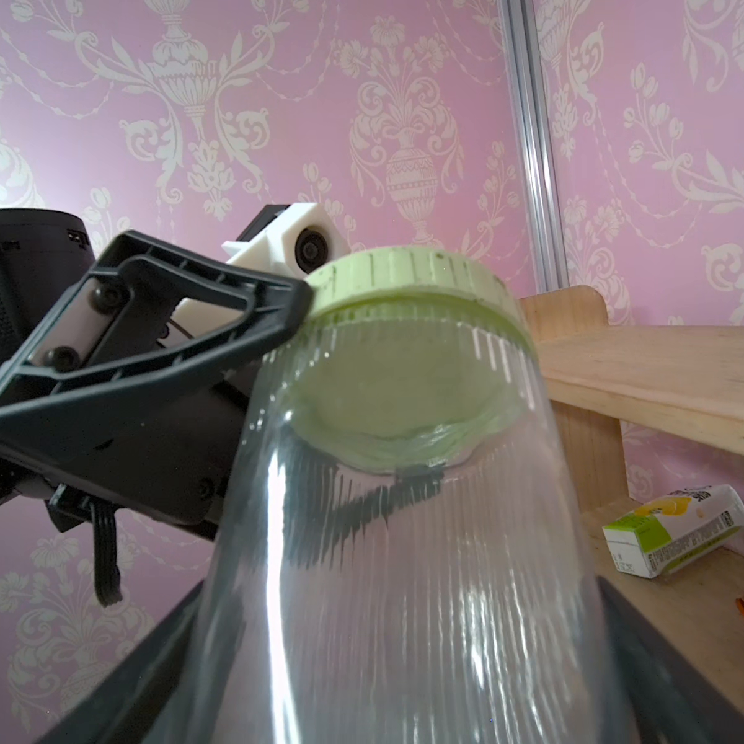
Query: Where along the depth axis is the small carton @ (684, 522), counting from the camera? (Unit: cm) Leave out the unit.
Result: 40.4
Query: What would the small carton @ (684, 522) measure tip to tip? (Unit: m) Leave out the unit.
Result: 0.147
